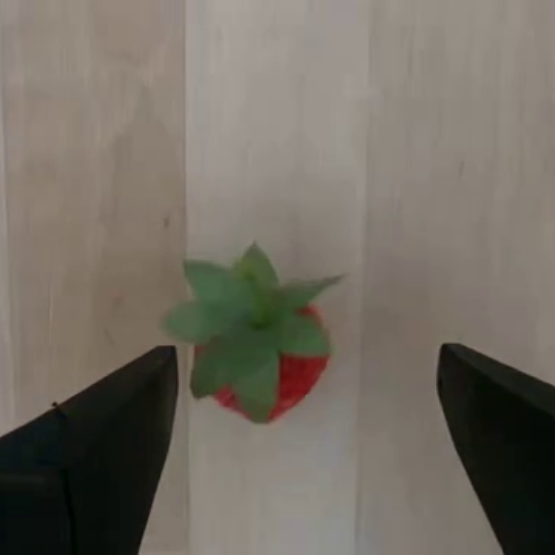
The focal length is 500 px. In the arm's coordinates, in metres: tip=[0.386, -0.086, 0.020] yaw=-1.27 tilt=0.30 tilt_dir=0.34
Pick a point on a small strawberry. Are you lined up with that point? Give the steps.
Small strawberry: pixel (256, 347)
Spot straight below the gripper: (304, 362)
Gap right in the image ~ -0.011 m
Gap up in the image ~ 0.003 m
Image right, in the arm's axes = (cos(yaw), sin(yaw)) = (cos(-1.27), sin(-1.27)) = (0.296, -0.955)
Image up, in the arm's axes = (-sin(yaw), cos(yaw)) = (0.955, 0.296)
Move = gap right * image right + gap up * image up = -0.011 * (0.296, -0.955) + 0.003 * (0.955, 0.296) = (0.000, 0.011) m
New position = tip + move = (0.386, -0.086) + (0.000, 0.011) = (0.386, -0.075) m
Length of the move = sqrt(0.000**2 + 0.011**2) = 0.011 m
Lined up (within 0.02 m)? 0.011 < 0.02, so yes
